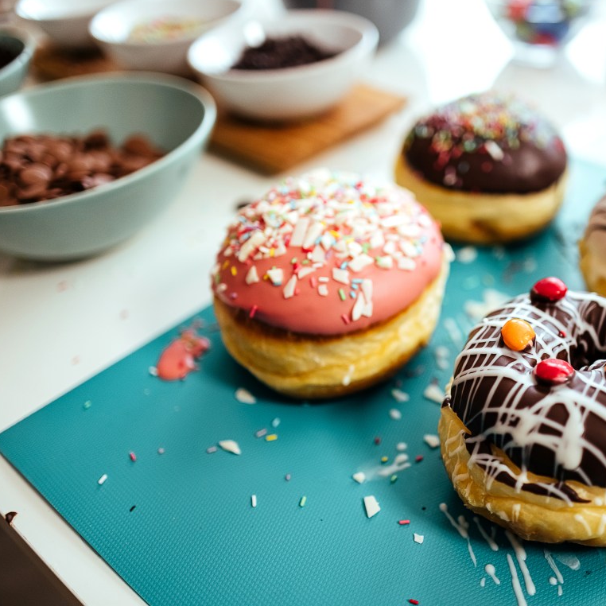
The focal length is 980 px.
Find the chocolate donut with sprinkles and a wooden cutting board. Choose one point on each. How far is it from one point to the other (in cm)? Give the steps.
Chocolate donut with sprinkles: at (579, 419), depth ~ 35.3 cm
Wooden cutting board: at (250, 134), depth ~ 58.6 cm
Offset across the image ~ 20.7 cm
Depth offset = 58.6 - 35.3 = 23.3 cm
Distance = sqrt(offset across the image**2 + depth offset**2) = sqrt(20.7**2 + 23.3**2) = 31.2 cm
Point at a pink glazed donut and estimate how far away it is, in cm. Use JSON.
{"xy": [328, 283], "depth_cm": 41.1}
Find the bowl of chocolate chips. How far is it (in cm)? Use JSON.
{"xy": [285, 64], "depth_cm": 58.7}
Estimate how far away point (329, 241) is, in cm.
42.0
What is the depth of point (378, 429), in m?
0.418
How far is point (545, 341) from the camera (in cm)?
38.4
